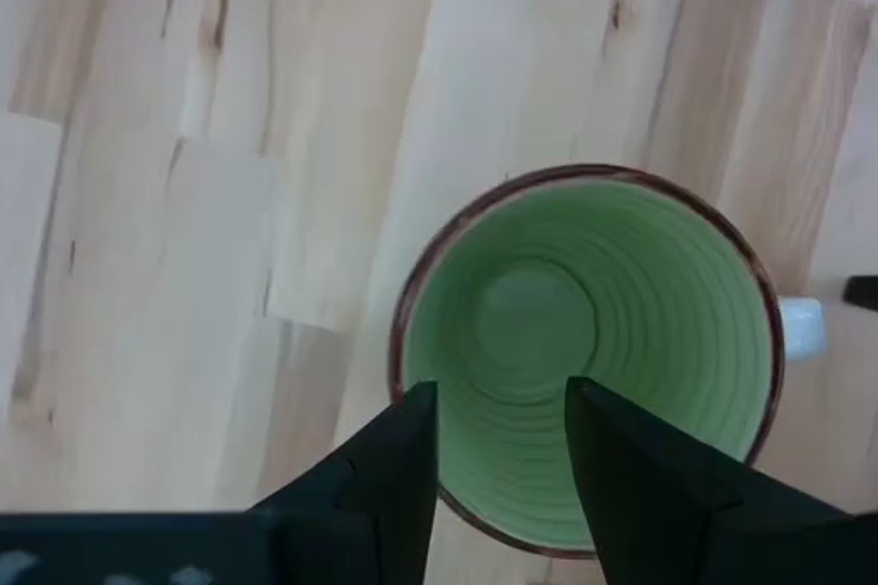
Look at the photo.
How far must I push the gripper forward so the fingertips line up with the green mug at 589,277? Report lengths in centimeters. approx. 9.7 centimeters
Say whether the green mug at 589,277 is left of the gripper. nope
